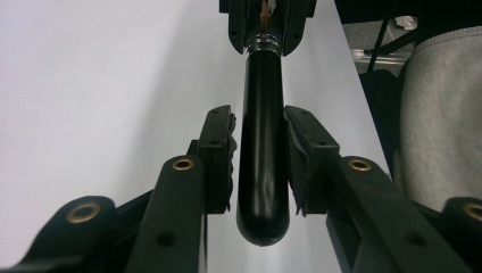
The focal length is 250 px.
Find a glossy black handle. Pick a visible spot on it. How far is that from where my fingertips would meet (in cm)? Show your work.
Where the fingertips would meet: pixel (263, 140), depth ≈ 11.2 cm
Glossy black handle: pixel (263, 213), depth ≈ 8.5 cm
Ahead = object depth - fingertip depth = 8.5 - 11.2 = -2.7 cm
Right of the fingertips ≈ -0.2 cm
Down from the fingertips ≈ 2.5 cm
Total distance = sqrt(ahead^2 + right^2 + down^2) = sqrt((-2.7)^2 + (-0.2)^2 + 2.5^2) = 3.7 cm
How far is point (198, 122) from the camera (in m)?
0.203
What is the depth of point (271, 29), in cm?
12.6
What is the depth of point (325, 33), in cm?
27.8
